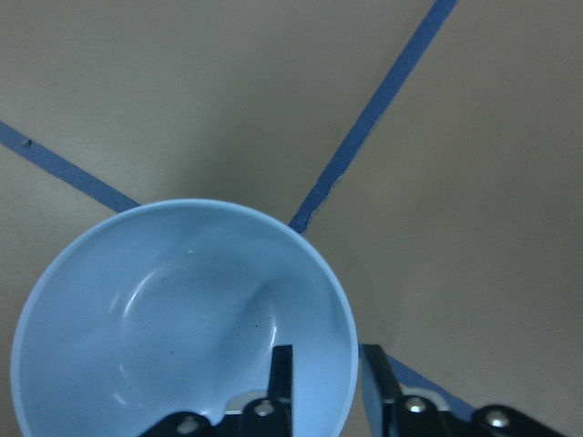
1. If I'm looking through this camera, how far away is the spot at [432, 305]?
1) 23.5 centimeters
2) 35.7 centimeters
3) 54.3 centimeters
1
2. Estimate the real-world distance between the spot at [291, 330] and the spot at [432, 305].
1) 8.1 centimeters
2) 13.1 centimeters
1
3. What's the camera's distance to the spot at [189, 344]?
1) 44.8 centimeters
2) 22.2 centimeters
2
